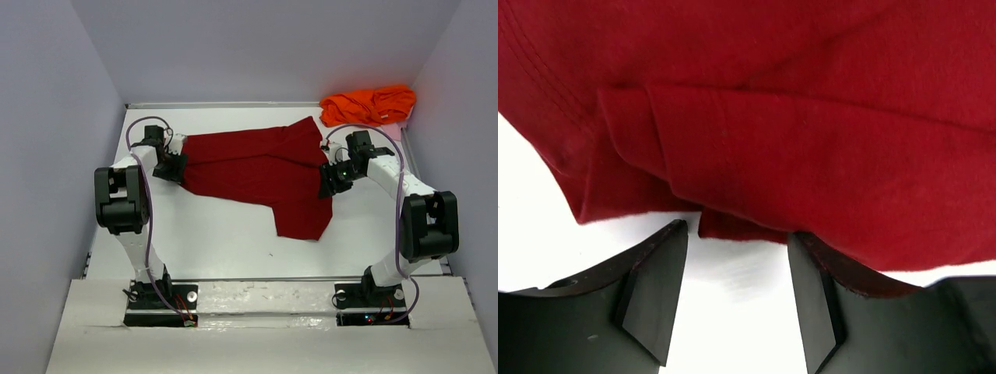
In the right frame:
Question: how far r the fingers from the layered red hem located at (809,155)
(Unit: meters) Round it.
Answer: I'd put it at 0.05m.

